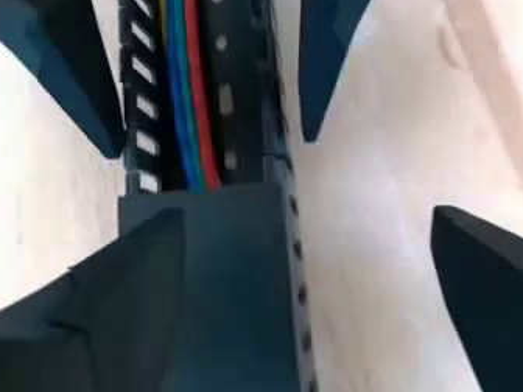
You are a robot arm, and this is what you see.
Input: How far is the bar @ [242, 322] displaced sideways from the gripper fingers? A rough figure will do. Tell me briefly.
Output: Close to 2 centimeters to the left.
